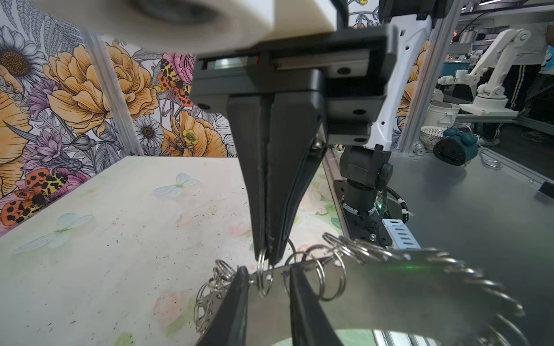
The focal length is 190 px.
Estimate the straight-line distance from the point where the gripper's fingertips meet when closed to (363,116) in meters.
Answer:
0.095

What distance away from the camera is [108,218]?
1.453 ft

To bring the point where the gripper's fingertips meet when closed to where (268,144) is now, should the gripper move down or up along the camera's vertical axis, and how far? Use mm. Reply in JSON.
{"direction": "up", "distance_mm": 61}

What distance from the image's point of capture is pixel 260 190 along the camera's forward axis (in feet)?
0.310

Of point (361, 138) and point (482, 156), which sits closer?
point (361, 138)

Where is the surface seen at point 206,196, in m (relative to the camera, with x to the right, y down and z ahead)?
(-0.163, 0.072, 0.497)

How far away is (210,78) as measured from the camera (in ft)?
0.322

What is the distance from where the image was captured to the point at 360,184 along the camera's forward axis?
38.0 centimetres

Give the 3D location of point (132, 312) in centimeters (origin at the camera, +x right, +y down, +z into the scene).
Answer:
(-19.6, 19.5, 27.7)

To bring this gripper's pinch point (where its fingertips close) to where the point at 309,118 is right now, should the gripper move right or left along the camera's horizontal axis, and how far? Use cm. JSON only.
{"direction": "right", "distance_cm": 1.7}

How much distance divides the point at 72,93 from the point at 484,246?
3.441ft

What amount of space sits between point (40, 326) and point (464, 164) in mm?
974

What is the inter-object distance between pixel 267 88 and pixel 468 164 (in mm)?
783

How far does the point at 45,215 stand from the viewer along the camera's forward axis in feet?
1.492

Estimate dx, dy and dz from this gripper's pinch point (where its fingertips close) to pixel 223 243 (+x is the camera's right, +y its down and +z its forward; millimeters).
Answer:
(-88, 87, 280)

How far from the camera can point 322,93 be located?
0.083 meters

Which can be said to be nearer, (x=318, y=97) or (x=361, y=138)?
(x=318, y=97)

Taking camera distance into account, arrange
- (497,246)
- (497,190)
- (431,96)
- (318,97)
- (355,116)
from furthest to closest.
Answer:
1. (431,96)
2. (497,190)
3. (497,246)
4. (355,116)
5. (318,97)

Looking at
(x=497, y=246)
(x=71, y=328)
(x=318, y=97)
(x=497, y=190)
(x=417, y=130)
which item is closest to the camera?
(x=318, y=97)

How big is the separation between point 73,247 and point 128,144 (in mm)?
474

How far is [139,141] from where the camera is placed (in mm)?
775

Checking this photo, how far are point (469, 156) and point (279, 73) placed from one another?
2.405ft

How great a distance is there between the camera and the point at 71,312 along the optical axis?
27.9 cm

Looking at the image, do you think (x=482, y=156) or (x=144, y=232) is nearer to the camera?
(x=144, y=232)

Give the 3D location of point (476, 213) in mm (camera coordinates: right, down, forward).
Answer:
(445, 95, 419)

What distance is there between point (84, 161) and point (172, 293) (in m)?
0.567

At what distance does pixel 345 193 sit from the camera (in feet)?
1.372
